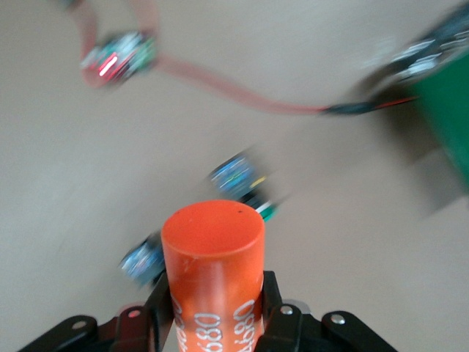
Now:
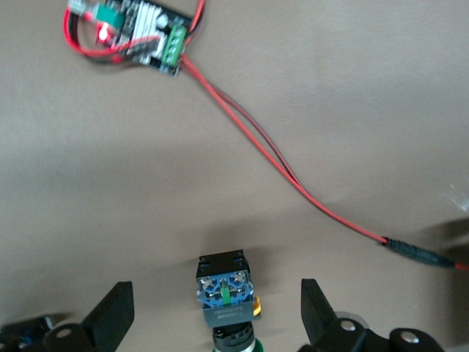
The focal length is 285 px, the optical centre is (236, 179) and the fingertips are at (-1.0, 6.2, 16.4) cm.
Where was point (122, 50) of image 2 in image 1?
[115, 74]
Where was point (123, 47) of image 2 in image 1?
[115, 72]
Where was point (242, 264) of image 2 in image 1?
[241, 156]
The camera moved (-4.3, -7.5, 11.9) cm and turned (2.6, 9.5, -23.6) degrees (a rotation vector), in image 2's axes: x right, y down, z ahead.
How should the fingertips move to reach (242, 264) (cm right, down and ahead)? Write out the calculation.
Match in image 1: (241, 156)
Lens distortion: small
Corrected for the turn = (241, 156) rotated by (-2.6, -9.5, 23.6) degrees = (201, 163)
Parallax in y = 163 − 264 = -101 px
Pixels from centre = 163 − 179 = -16 px
Depth = (focal length × move down − pixels from centre × move ahead) ÷ parallax = (285 × (-7.5) − (-16) × 11.9) ÷ (-101) = (-2137.5 − (-190.4)) ÷ (-101) = -1947.1 ÷ (-101) = 19.3 cm
Right of the camera = (x − centre x) × depth ÷ focal length = (242 − 236) × 19.3 ÷ 285 = 0.4 cm
Down from the camera = (y − centre y) × depth ÷ focal length = (264 − 179) × 19.3 ÷ 285 = 5.8 cm
Offset = (right, down, depth) − fingertips = (0.4, 5.8, 19.3) − (-1.0, 6.2, 16.4) = (1.4, -0.4, 2.9) cm
Between the fingers? no
